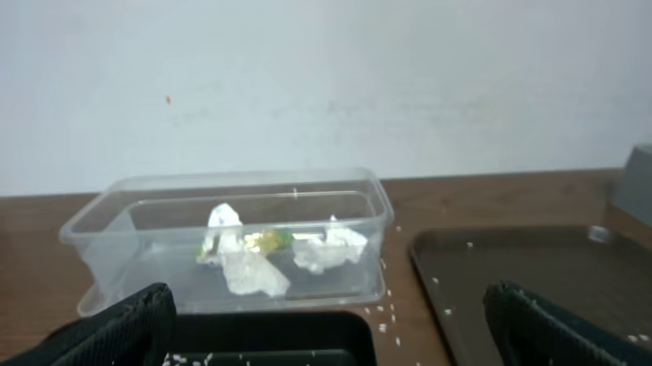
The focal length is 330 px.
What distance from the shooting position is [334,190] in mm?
422

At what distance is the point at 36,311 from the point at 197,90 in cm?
36.3

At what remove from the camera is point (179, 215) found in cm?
42.9

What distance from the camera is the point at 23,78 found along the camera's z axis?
20.38 inches

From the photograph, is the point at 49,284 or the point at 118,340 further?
the point at 49,284

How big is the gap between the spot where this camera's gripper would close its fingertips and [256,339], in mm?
242

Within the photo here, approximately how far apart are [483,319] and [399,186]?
317 millimetres

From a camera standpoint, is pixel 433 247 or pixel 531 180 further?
pixel 531 180

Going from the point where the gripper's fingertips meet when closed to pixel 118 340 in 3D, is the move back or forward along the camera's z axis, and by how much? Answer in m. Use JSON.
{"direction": "back", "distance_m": 0.024}

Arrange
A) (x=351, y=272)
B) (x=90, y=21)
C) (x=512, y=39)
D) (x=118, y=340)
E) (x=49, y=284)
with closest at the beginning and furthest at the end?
1. (x=118, y=340)
2. (x=351, y=272)
3. (x=49, y=284)
4. (x=90, y=21)
5. (x=512, y=39)

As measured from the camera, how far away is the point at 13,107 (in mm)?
533

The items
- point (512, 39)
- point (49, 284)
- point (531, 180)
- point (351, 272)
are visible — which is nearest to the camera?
point (351, 272)

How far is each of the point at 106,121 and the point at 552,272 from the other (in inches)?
27.42

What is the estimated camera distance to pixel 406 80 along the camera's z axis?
57.1 centimetres

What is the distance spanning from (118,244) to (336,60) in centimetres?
41.2

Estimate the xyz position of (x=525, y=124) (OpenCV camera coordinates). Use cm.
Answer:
(37.3, -11.2, 62.4)

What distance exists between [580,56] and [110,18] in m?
0.781

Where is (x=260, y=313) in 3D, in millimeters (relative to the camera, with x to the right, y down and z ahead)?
(-61, 117, 295)

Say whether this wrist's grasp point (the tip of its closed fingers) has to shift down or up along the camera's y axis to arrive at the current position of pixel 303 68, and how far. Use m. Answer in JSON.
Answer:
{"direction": "up", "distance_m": 0.224}

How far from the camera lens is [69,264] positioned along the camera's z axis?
0.420 metres

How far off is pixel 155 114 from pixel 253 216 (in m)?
0.274

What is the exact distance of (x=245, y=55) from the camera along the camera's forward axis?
531mm

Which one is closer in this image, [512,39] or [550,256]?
[550,256]

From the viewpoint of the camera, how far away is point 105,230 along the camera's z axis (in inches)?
14.21

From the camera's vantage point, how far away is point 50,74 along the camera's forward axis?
20.41 inches

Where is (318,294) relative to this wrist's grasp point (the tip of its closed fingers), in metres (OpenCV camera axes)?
(-0.010, 0.086, 0.263)

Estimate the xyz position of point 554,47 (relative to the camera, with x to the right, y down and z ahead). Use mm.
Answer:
(395, -238, 571)
